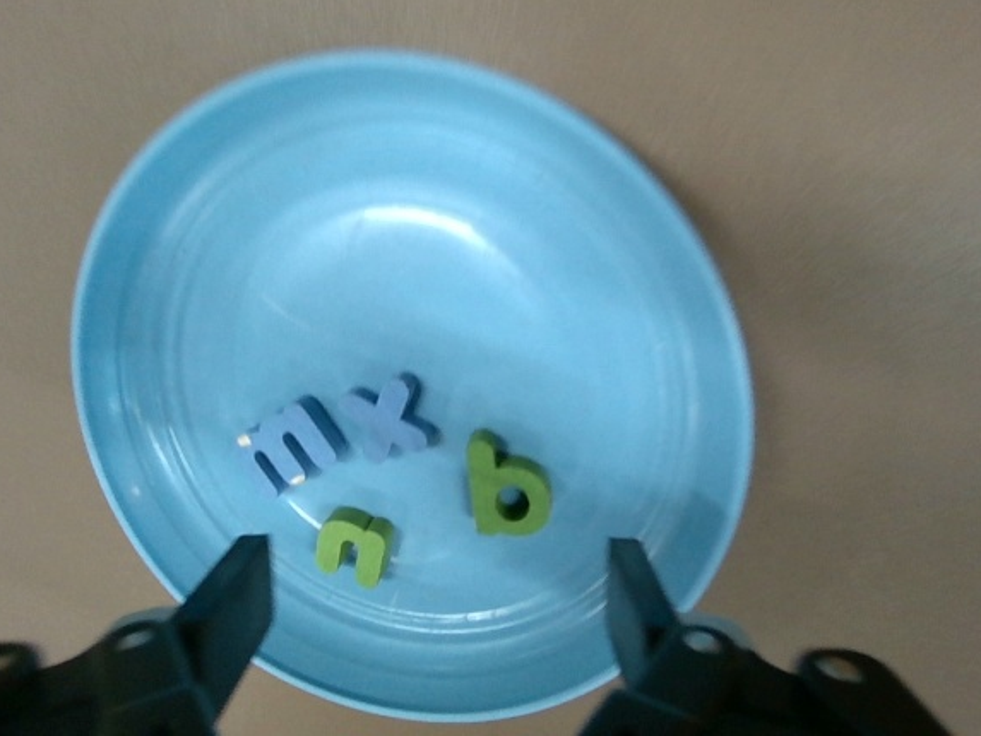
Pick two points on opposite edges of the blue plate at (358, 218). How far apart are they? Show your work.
Real size ≈ 19.5 cm
Edge pixels: (135, 159), (690, 605)
Size in pixels = √((690 - 135)² + (605 - 159)²) = 712 px
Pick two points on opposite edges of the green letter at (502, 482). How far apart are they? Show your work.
Real size ≈ 2.4 cm
Edge pixels: (469, 482), (548, 482)
Size in pixels = 548 - 469 = 79 px
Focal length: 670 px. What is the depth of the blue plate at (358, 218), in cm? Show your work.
Distance = focal length · real size / size in pixels = 670 · 19.5 / 712 = 18.3 cm
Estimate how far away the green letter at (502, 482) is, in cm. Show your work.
Distance = focal length · real size / size in pixels = 670 · 2.4 / 79 = 20.4 cm
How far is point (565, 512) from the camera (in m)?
0.20
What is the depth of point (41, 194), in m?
0.22
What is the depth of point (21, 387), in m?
0.24
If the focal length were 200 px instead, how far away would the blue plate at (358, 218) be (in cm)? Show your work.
Distance = focal length · real size / size in pixels = 200 · 19.5 / 712 = 5.5 cm
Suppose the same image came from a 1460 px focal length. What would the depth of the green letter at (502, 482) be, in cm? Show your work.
Distance = focal length · real size / size in pixels = 1460 · 2.4 / 79 = 44.4 cm
